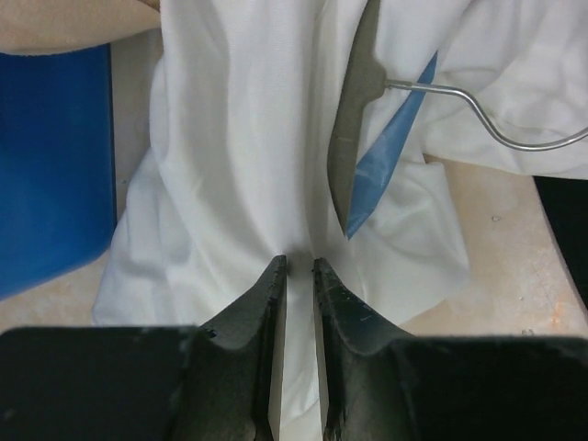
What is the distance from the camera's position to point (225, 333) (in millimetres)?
76

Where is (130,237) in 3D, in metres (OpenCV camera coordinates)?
(-0.091, 0.009, 0.193)

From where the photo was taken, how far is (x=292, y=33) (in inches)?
4.64

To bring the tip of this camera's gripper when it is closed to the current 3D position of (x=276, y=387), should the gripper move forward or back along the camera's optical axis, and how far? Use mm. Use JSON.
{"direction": "back", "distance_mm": 57}

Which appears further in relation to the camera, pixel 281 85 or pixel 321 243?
pixel 321 243

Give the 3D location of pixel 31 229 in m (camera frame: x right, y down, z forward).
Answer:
(-0.125, 0.004, 0.166)

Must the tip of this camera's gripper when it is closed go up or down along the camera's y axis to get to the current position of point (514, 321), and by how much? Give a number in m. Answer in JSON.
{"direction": "down", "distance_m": 0.032}

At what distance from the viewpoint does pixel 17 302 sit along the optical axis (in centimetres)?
27.1

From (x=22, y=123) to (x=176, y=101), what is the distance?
8.4 cm

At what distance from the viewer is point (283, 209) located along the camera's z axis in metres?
0.137

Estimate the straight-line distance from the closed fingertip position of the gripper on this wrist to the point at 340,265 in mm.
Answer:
17

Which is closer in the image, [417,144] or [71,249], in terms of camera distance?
[417,144]

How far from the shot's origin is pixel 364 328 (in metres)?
0.079

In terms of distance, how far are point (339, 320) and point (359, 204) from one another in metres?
0.081

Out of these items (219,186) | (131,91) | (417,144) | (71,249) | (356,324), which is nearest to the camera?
(356,324)

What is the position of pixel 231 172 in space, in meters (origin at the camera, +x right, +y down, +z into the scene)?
(-0.027, -0.020, 0.144)

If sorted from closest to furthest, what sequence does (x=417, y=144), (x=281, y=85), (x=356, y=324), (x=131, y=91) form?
(x=356, y=324) < (x=281, y=85) < (x=417, y=144) < (x=131, y=91)

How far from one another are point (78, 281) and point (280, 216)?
0.637 ft

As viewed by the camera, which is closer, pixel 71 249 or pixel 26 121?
pixel 26 121

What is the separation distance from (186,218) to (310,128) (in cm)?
6.2

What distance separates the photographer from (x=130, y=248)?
0.193 meters

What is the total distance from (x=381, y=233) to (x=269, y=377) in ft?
0.373

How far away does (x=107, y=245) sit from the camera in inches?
9.30

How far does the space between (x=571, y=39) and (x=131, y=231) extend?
0.698ft

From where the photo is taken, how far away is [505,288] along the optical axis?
0.181 meters

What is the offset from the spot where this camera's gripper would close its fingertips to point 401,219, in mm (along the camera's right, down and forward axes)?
(49, -20, 27)

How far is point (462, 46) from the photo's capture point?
13.7 centimetres
